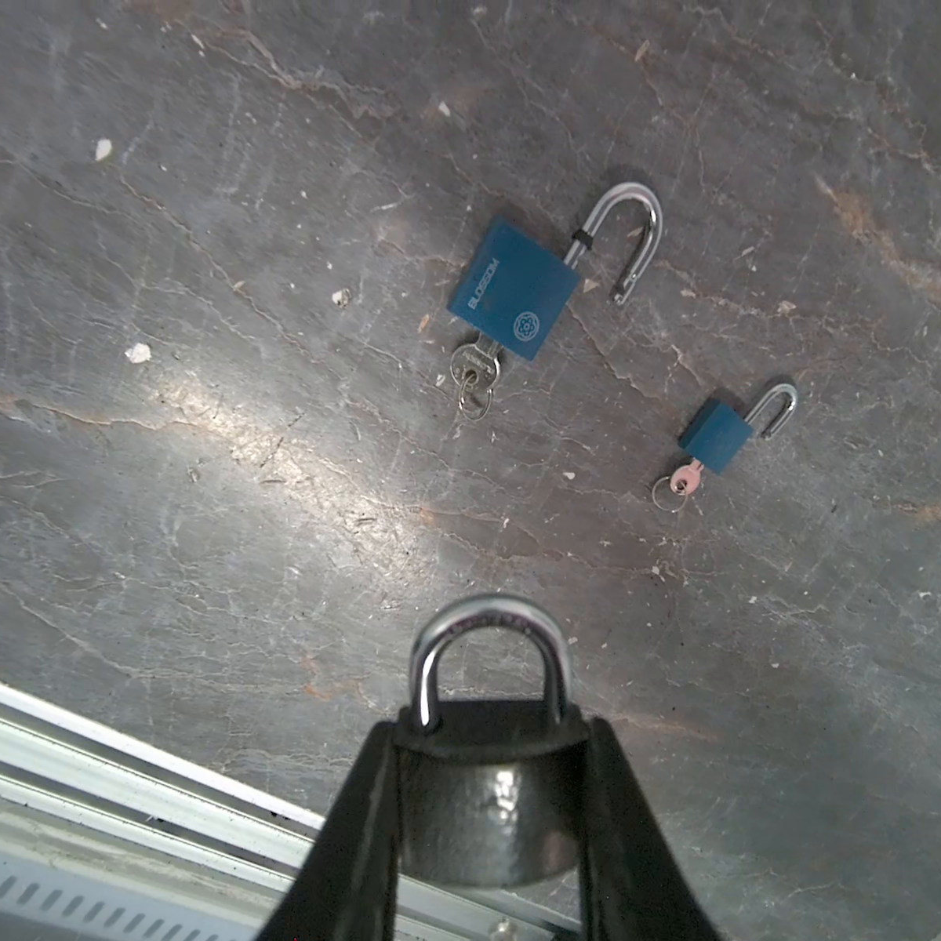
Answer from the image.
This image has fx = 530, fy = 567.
In a y-up frame laid over the photo, is the y component of the offset vector from the steel shackle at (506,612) toward the large blue square padlock at (511,296) positive or negative? Positive
If you moved straight from the lens to each object at the same pace, which trip, to the large blue square padlock at (511,296) or the steel shackle, would be slower? The large blue square padlock
Towing the dark padlock at (491,756) and the large blue square padlock at (511,296) away from the lens together, is the large blue square padlock at (511,296) the trailing one? No
